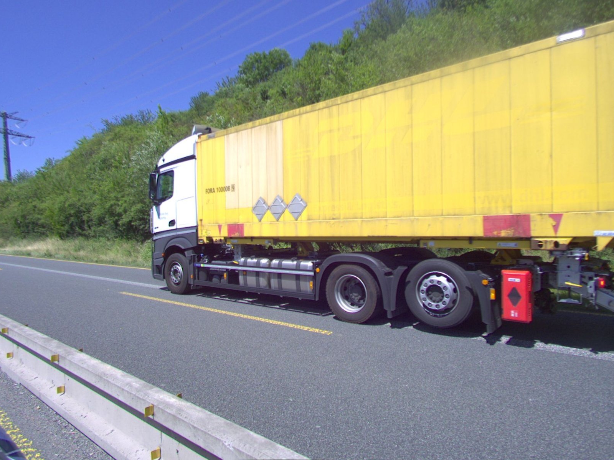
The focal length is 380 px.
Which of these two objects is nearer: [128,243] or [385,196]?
[385,196]

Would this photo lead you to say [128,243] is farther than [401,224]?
Yes

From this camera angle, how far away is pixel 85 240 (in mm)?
29054

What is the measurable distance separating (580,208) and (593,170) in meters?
0.40

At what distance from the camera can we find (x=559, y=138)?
14.4 ft

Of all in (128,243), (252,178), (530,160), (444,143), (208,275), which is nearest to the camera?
(530,160)

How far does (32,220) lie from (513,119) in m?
43.0

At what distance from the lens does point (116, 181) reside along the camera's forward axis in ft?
82.3

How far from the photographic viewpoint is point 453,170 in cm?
507

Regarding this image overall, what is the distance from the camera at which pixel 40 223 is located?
3331cm

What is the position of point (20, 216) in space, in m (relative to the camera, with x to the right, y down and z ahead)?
(-28.51, -1.30, 36.44)

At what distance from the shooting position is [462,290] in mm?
5015

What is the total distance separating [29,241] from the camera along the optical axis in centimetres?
3697

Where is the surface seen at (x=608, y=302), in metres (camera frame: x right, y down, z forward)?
(3.13, 0.73, 4.18)

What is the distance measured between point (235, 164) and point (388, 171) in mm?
3405

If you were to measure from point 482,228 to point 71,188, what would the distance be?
35.7 meters

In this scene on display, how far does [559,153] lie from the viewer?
438 centimetres

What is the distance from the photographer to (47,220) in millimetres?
32838

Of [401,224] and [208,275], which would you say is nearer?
[401,224]

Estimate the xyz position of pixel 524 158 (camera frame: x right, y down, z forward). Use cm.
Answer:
(252, -80, 460)

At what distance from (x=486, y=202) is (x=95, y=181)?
31091 mm

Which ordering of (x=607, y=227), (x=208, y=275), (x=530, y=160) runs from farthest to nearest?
(x=208, y=275) > (x=530, y=160) > (x=607, y=227)

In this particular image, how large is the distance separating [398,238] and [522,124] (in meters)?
2.06
